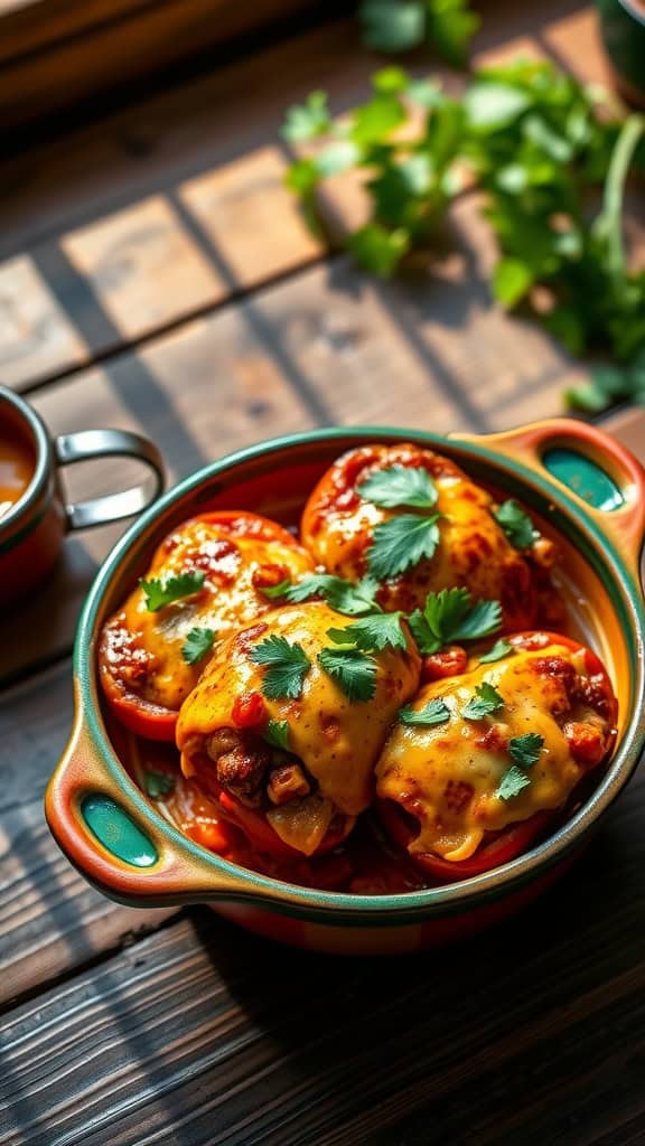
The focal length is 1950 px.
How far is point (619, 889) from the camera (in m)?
0.692
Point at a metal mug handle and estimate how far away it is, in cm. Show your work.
Pixel: (110, 449)
Endpoints: (96, 430), (123, 517)
Size in the image = sqrt((123 - 96)**2 + (517 - 430)**2) = 91 px
Actual size ~ 3.5 cm
Distance = focal length * actual size / size in the image = 1950 * 3.5 / 91 = 75.0 cm
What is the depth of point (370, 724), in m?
0.617
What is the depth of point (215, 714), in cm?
61.4
